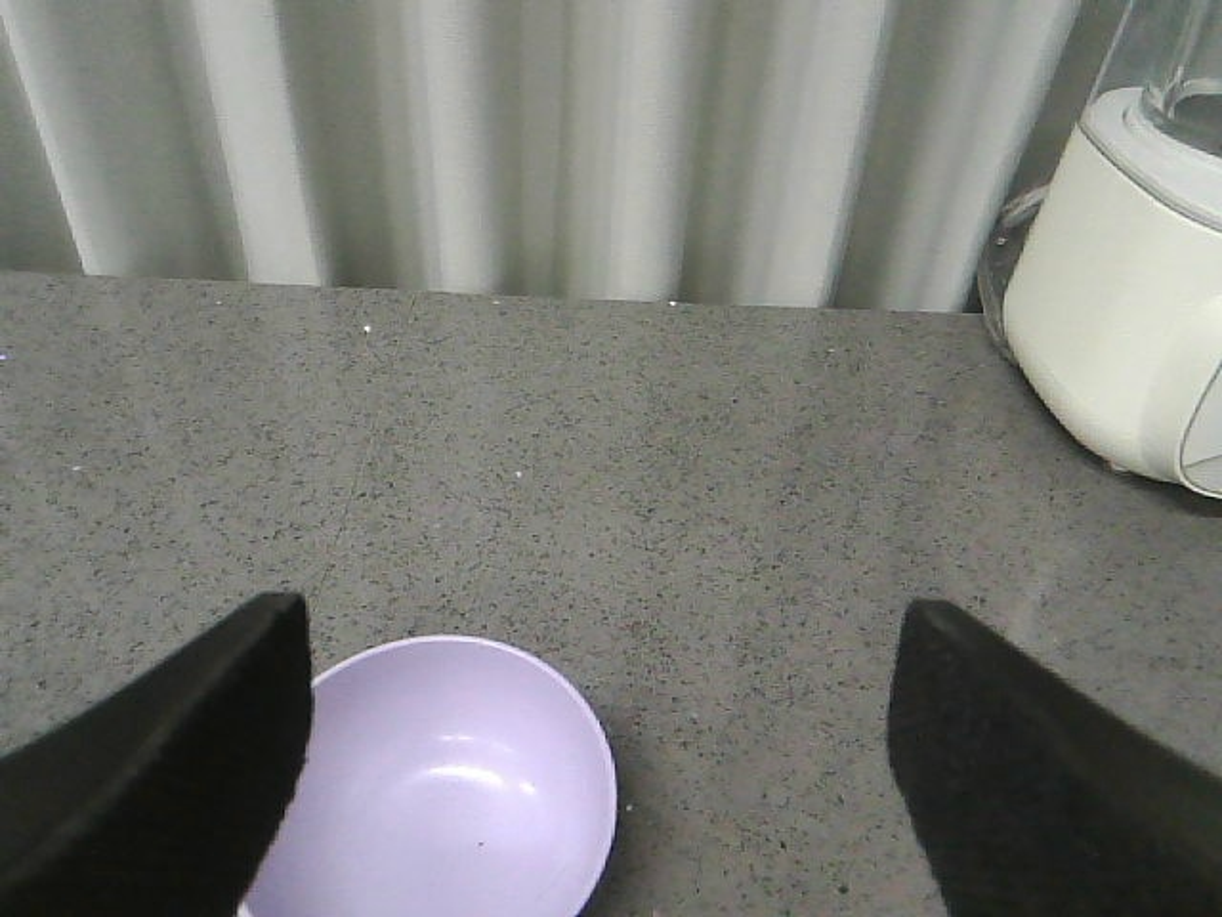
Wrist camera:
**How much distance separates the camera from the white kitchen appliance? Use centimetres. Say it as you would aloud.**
Fifty-two centimetres

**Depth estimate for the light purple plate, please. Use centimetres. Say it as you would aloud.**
Thirty-eight centimetres

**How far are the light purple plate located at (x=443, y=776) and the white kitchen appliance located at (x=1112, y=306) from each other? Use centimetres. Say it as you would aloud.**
Forty-two centimetres

